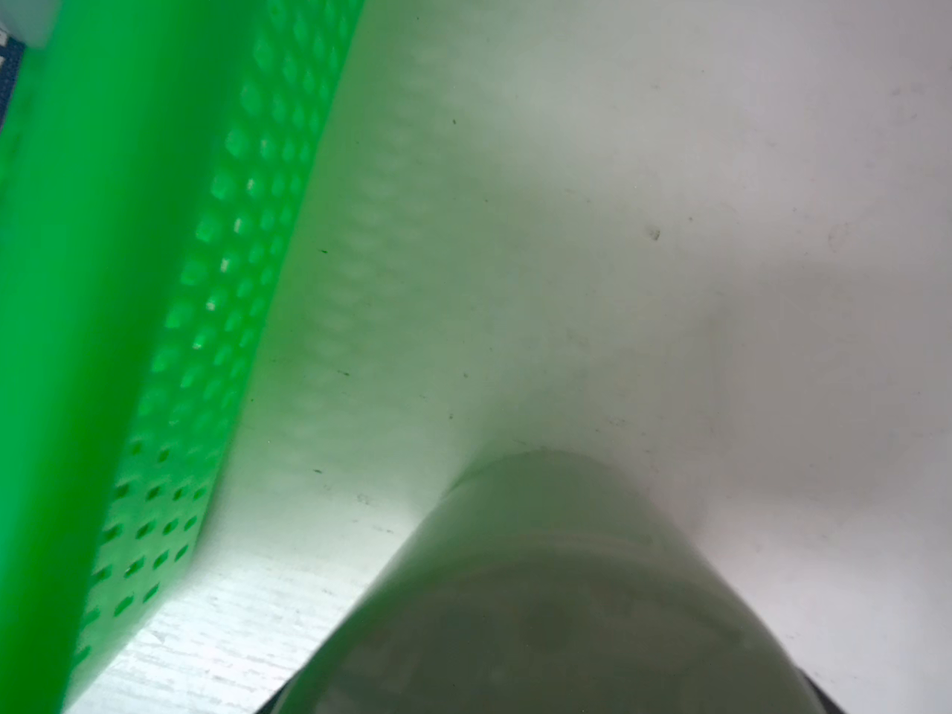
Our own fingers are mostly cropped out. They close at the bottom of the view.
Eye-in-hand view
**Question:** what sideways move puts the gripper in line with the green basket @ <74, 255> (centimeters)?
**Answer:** 4.2 cm left.

